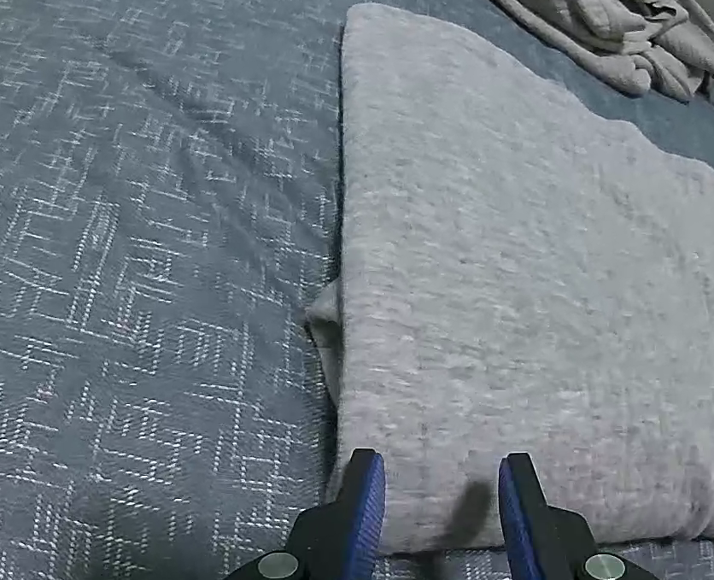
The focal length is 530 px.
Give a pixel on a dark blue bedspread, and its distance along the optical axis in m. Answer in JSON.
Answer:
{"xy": [11, 272], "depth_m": 0.144}

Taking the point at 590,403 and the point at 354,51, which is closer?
the point at 590,403

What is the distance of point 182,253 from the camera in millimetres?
172

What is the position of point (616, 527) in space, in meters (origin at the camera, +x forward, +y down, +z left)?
(0.162, 0.087, -0.093)

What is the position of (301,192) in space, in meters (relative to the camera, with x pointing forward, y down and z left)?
(0.207, -0.039, 0.023)

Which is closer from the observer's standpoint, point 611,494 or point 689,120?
point 611,494

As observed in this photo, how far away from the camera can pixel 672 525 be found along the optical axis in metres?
0.171

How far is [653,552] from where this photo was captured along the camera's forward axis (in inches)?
6.92

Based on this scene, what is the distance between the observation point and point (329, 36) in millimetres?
293

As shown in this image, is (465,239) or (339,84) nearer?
(465,239)

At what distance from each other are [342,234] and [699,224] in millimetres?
280

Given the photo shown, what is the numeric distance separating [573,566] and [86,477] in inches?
4.74

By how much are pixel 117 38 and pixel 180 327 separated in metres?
0.168

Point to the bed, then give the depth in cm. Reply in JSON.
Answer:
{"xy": [11, 171], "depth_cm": 16.3}

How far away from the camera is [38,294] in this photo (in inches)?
5.69

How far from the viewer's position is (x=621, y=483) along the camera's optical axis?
164mm

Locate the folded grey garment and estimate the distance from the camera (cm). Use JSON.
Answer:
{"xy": [565, 298], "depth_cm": 20.7}

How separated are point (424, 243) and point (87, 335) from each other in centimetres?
12.0

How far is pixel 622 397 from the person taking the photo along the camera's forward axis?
0.186m

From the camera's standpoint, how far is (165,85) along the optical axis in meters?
0.216
